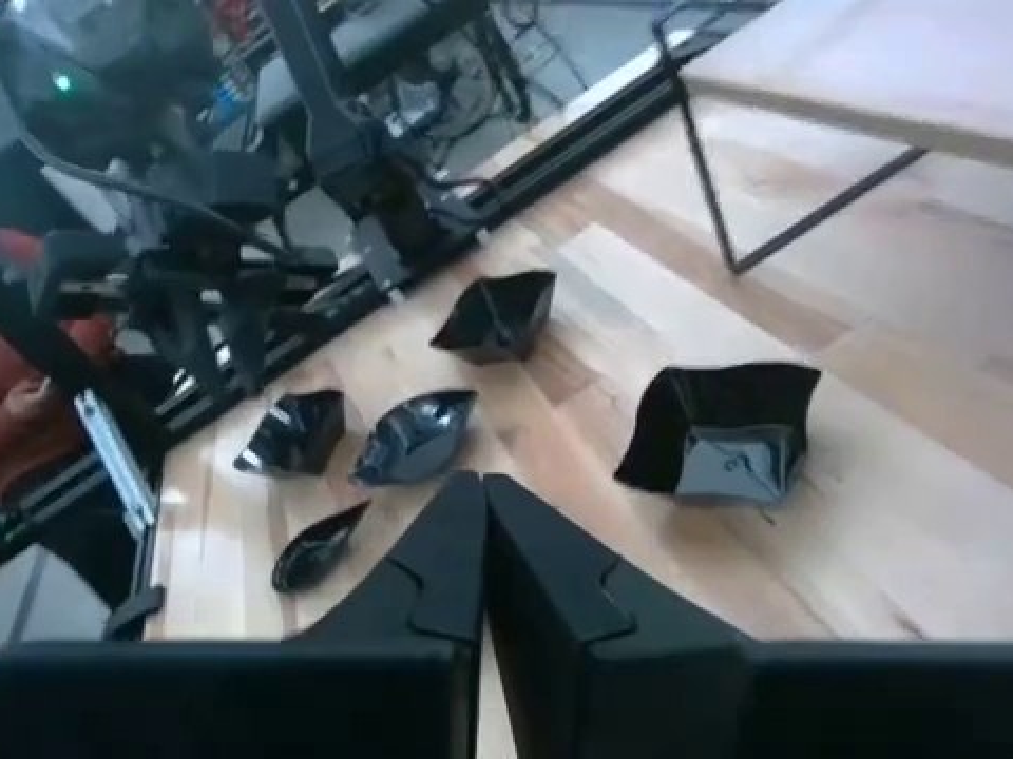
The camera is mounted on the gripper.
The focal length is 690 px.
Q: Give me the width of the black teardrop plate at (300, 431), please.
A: 7.5 cm.
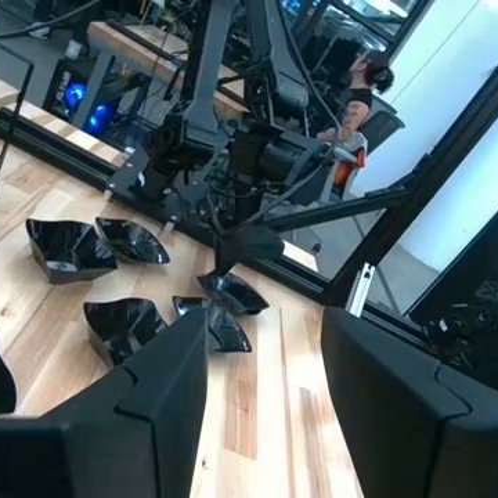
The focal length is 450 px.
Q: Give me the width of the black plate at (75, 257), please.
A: 8.4 cm.
